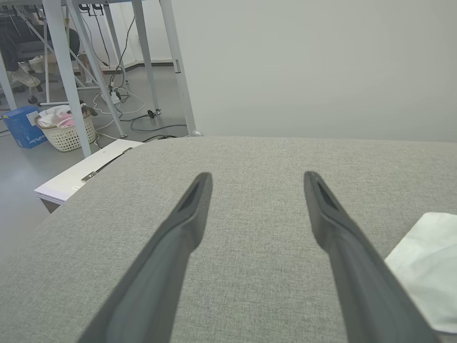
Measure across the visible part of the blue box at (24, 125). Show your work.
True size ~ 21.0 cm
Opposite edges: (18, 108), (32, 146)
Apparent size = sqrt((32 - 18)**2 + (146 - 108)**2) = 40 px
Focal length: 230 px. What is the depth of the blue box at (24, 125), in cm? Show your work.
Distance from the camera = focal length * true size / apparent size = 230 * 21.0 / 40 = 120.8 cm
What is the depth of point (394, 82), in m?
0.526
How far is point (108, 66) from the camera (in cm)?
240.8
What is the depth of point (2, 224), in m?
0.804
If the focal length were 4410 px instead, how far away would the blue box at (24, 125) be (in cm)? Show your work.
Distance from the camera = focal length * true size / apparent size = 4410 * 21.0 / 40 = 2315.2 cm
